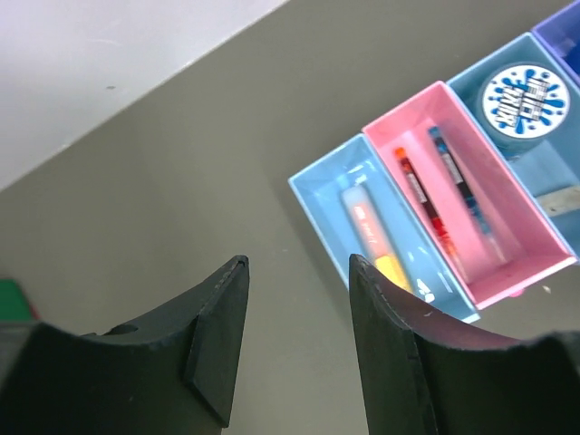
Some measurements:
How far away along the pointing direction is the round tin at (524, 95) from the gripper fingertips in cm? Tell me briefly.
16.2 centimeters along the approach axis.

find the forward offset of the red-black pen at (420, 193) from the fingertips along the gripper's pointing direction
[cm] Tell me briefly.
Around 15.5 centimeters to go.

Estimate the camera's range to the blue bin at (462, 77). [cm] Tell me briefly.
28.2 centimeters or so.

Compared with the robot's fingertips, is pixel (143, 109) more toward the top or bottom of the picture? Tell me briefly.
Pixel (143, 109) is nearer the top of the picture than the robot's fingertips.

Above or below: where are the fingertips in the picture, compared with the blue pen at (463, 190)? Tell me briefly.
In the picture, the fingertips are below the blue pen at (463, 190).

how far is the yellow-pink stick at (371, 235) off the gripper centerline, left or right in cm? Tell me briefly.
Estimate: 7.0 centimeters to the right.

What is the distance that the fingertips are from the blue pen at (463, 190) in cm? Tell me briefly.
24.1 centimeters in a straight line.

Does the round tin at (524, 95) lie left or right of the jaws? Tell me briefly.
Right, I think.

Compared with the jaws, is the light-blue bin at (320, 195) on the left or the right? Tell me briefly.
Hmm, right.

